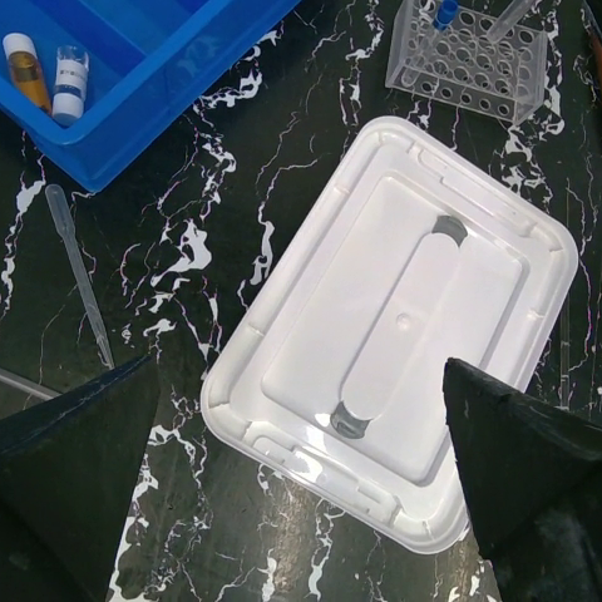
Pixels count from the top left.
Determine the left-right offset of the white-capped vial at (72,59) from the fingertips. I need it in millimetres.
Close to 169 mm to the left.
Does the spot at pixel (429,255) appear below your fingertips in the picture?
No.
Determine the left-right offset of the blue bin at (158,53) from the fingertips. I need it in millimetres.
Close to 90 mm to the left.
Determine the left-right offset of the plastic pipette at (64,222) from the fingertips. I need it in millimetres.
Close to 173 mm to the left.
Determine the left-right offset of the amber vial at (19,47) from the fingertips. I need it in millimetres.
Close to 205 mm to the left.
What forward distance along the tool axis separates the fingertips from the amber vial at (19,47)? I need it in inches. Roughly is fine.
That'd be 11 in.
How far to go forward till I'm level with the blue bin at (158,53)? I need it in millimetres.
It's 233 mm.
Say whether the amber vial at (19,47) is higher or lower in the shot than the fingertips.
The amber vial at (19,47) is higher in the shot.
